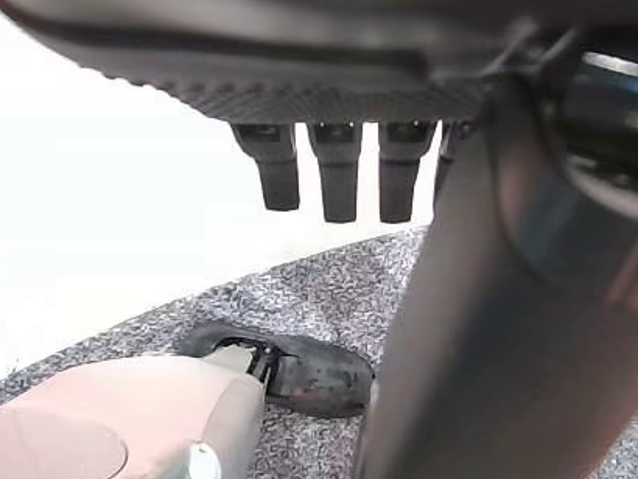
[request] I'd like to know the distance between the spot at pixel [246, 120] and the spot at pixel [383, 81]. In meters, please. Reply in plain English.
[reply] Taking depth into account, the spot at pixel [246, 120] and the spot at pixel [383, 81] are 0.046 meters apart.
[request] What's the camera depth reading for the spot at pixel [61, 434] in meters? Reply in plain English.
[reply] Seen from the camera, the spot at pixel [61, 434] lies at a depth of 0.177 meters.
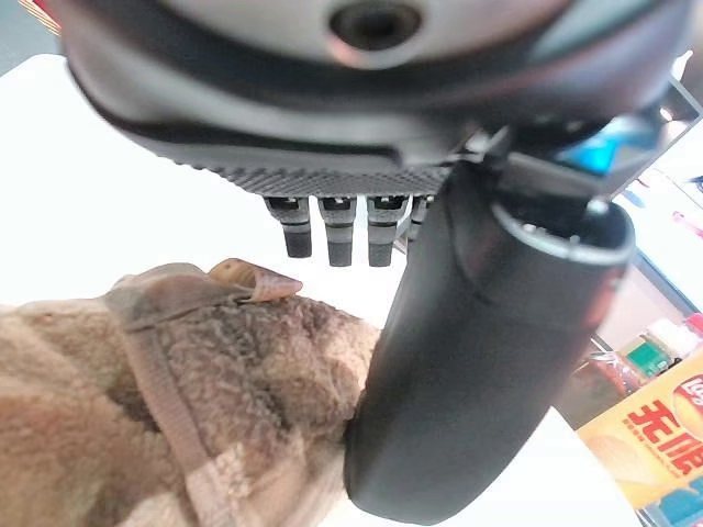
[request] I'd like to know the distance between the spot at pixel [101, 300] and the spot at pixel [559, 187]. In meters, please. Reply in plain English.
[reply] Taking depth into account, the spot at pixel [101, 300] and the spot at pixel [559, 187] are 0.113 meters apart.
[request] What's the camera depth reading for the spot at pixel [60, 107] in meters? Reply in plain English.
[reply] Seen from the camera, the spot at pixel [60, 107] lies at a depth of 0.130 meters.
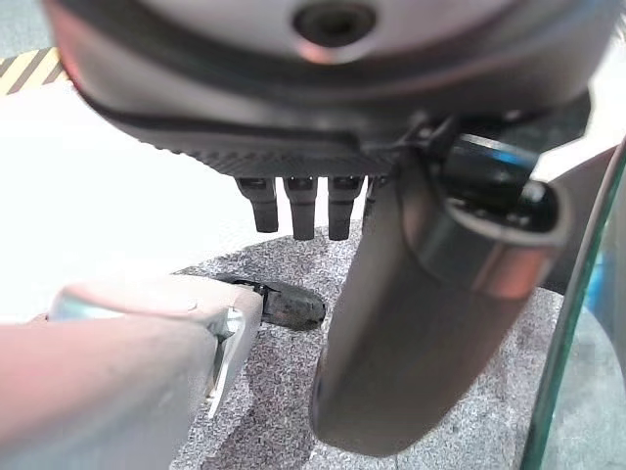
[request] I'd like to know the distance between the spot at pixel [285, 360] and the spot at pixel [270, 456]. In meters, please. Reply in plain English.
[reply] Taking depth into account, the spot at pixel [285, 360] and the spot at pixel [270, 456] are 0.134 meters apart.
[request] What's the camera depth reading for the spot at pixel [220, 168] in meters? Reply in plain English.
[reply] Seen from the camera, the spot at pixel [220, 168] lies at a depth of 0.087 meters.
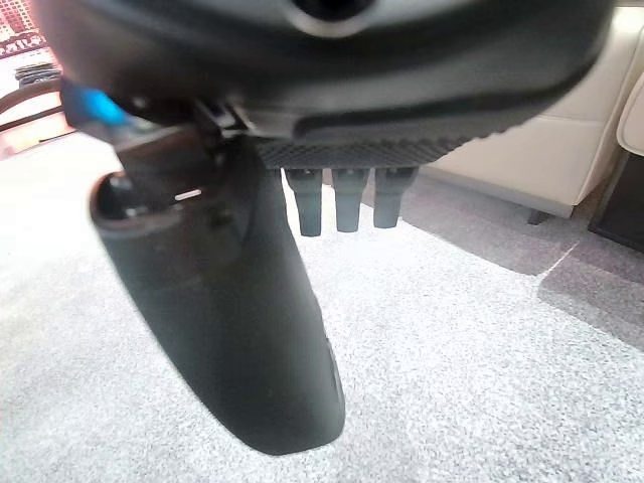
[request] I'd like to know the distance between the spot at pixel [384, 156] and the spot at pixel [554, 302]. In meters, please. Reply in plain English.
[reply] Taking depth into account, the spot at pixel [384, 156] and the spot at pixel [554, 302] are 0.555 meters apart.
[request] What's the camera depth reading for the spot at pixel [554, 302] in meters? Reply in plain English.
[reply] Seen from the camera, the spot at pixel [554, 302] lies at a depth of 0.481 meters.
